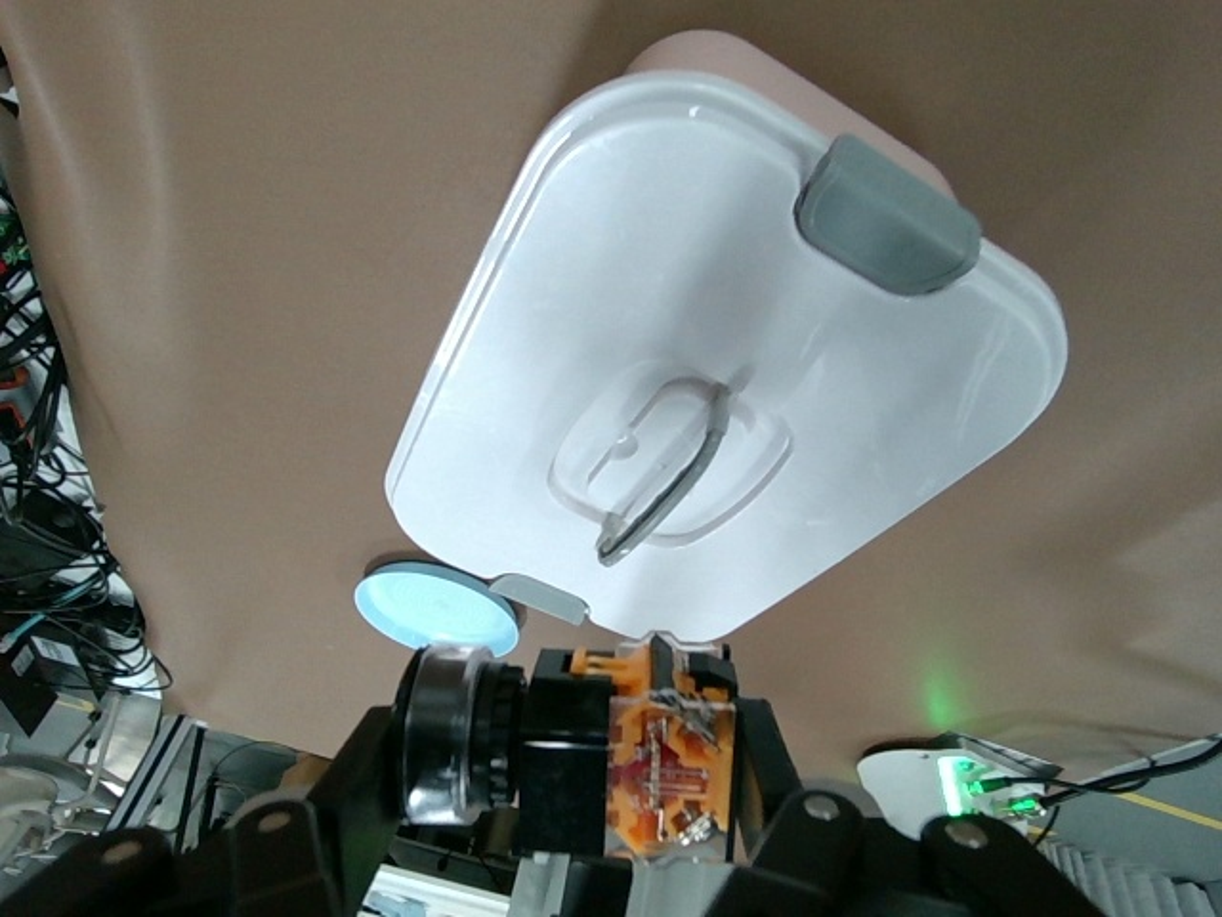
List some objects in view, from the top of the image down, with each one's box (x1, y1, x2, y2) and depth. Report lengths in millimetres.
- white plastic container: [386, 73, 1065, 640], 339 mm
- light blue round lid: [353, 562, 519, 657], 826 mm
- white electronic device: [857, 747, 1060, 841], 887 mm

